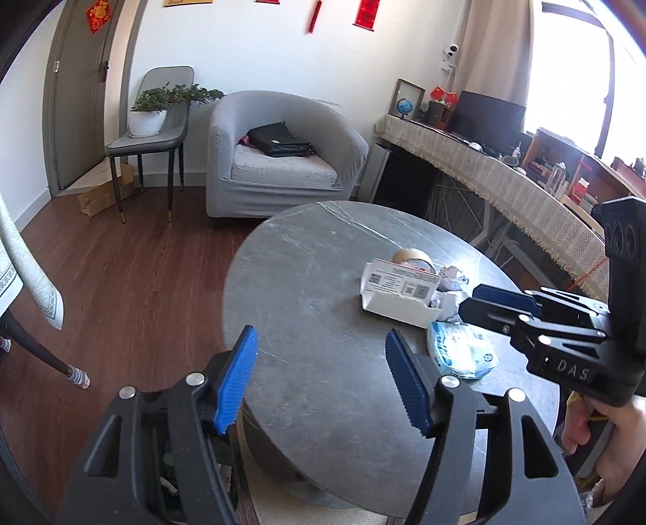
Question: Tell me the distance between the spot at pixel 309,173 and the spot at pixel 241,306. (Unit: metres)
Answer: 0.942 metres or so.

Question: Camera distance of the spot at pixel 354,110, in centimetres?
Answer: Approximately 142.6 centimetres.

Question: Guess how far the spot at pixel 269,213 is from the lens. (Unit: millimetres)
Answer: I'd estimate 1108 millimetres.

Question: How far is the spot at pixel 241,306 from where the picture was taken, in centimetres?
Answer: The depth is 20.8 centimetres.

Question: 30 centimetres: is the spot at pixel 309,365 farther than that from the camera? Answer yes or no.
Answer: no

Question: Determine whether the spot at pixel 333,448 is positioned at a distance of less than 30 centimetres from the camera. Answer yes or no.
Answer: yes

